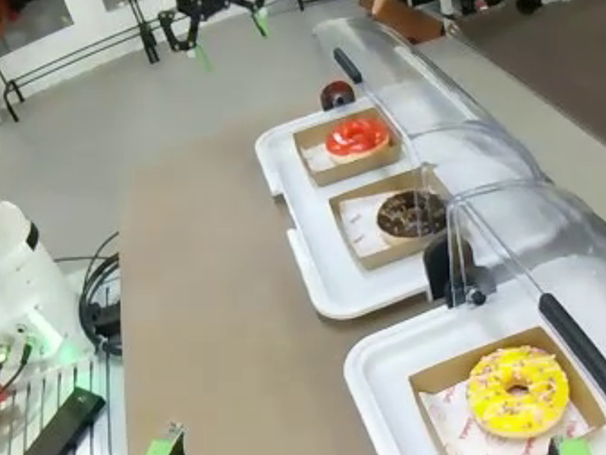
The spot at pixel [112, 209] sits 269 cm from the camera.
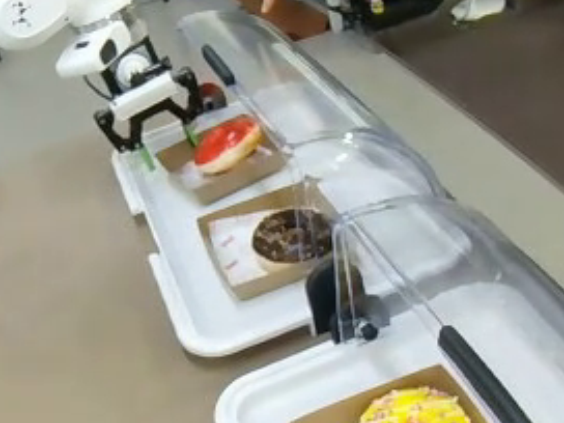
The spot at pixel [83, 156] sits 109 cm from the camera.
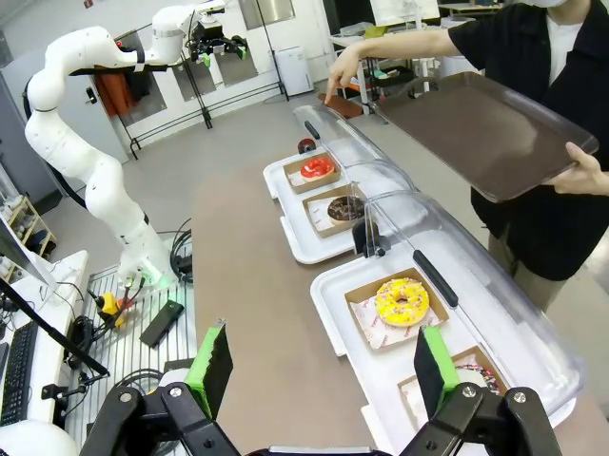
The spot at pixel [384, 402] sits 47 cm from the camera.
